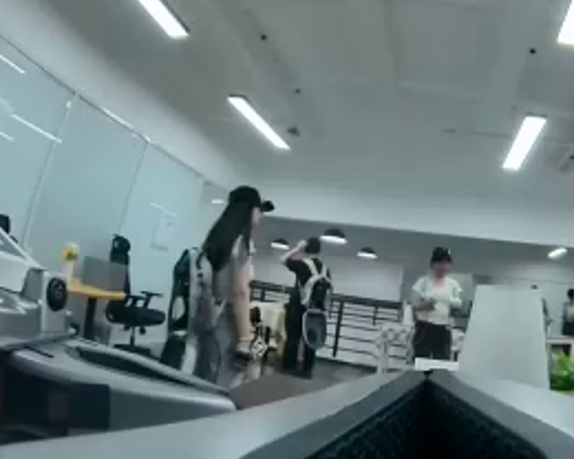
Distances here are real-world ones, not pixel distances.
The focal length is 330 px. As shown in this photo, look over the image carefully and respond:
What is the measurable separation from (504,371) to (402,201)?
4344mm

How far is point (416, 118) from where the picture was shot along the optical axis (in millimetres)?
4066

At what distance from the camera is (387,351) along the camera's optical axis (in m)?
3.630

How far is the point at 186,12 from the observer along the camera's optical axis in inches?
138.92

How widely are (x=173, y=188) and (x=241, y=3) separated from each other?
2335 millimetres

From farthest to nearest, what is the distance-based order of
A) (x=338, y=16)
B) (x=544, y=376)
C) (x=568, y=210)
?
(x=568, y=210) → (x=338, y=16) → (x=544, y=376)

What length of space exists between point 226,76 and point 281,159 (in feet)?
4.892

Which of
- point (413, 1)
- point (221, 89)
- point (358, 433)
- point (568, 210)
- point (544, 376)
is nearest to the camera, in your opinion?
point (358, 433)

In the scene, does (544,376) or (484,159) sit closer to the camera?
(544,376)

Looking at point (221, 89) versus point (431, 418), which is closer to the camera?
point (431, 418)

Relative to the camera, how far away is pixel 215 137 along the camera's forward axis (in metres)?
5.166

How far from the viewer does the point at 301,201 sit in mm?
5099

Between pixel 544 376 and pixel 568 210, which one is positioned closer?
pixel 544 376

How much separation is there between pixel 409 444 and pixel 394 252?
15.585 ft

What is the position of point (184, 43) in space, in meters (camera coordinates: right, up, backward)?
(-1.408, 2.211, -4.066)

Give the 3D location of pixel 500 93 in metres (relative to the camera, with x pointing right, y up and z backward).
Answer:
(2.258, 1.554, -2.997)

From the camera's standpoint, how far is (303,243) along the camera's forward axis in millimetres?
3976

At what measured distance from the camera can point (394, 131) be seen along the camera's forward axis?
4.603 m

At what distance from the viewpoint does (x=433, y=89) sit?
134.06 inches

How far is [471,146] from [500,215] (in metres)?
1.115

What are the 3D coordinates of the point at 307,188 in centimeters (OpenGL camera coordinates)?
(29.5, 60.3, -510.0)

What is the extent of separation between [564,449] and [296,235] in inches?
208.23

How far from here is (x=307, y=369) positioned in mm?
3805
